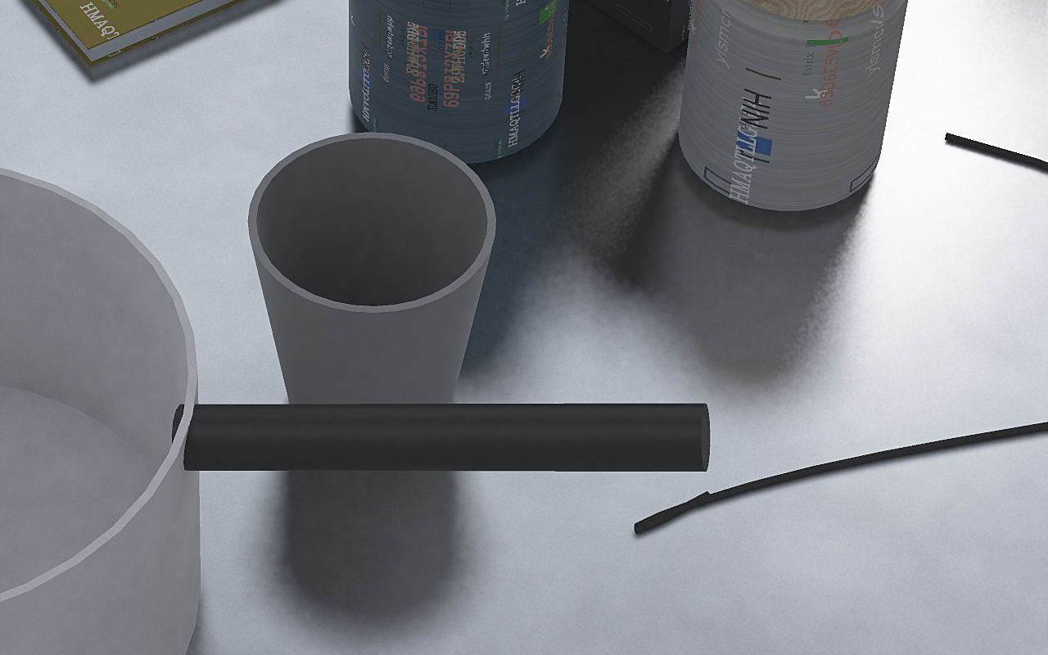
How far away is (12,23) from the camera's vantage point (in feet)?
4.31

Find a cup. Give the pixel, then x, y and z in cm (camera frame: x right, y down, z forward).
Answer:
(371, 253), at (-5.7, -2.7, 117.9)

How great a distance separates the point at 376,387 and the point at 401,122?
0.16 metres

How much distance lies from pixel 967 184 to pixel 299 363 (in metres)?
0.30

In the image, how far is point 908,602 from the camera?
1.14 metres

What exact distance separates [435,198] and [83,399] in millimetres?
149

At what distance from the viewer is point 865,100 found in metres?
1.22

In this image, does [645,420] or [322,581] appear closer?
[645,420]

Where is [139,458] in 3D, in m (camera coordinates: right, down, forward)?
(-0.140, 0.047, 1.159)

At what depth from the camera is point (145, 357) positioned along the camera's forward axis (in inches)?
43.85

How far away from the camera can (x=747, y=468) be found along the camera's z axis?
117.3cm

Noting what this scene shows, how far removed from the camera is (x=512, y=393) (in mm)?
1192

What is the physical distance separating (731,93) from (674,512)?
0.17 meters

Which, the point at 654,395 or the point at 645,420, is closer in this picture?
the point at 645,420

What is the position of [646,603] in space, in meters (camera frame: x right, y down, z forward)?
(0.043, 0.098, 1.130)

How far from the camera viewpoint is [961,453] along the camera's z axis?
1.18m

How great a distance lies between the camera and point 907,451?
1178 millimetres

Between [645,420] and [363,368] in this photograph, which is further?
[363,368]
